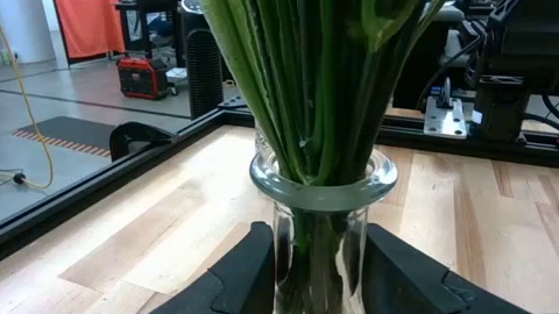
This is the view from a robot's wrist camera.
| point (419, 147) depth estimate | 47.4 centimetres |
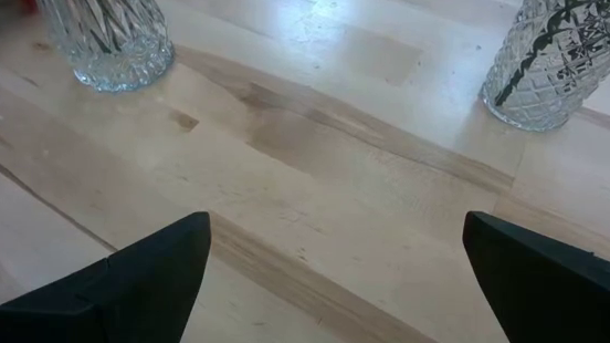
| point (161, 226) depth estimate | 18.6 centimetres |
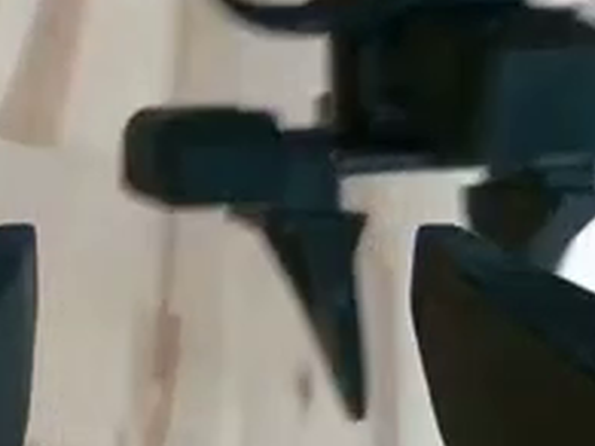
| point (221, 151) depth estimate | 28.3 centimetres |
